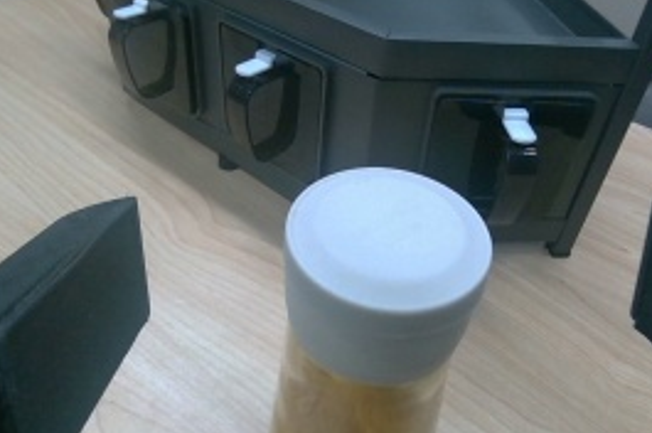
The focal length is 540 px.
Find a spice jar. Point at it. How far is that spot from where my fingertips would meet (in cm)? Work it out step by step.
Where the fingertips would meet: at (383, 213), depth: about 11.2 cm
Spice jar: at (387, 239), depth: about 16.4 cm
Ahead = object depth - fingertip depth = 16.4 - 11.2 = 5.2 cm
Right of the fingertips: about 0.5 cm
Down from the fingertips: about 1.1 cm
Straight-line distance = sqrt(ahead^2 + right^2 + down^2) = sqrt(5.2^2 + 0.5^2 + 1.1^2) = 5.3 cm
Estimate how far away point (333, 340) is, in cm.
16.2
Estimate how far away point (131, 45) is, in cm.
38.6
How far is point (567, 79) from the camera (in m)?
0.295
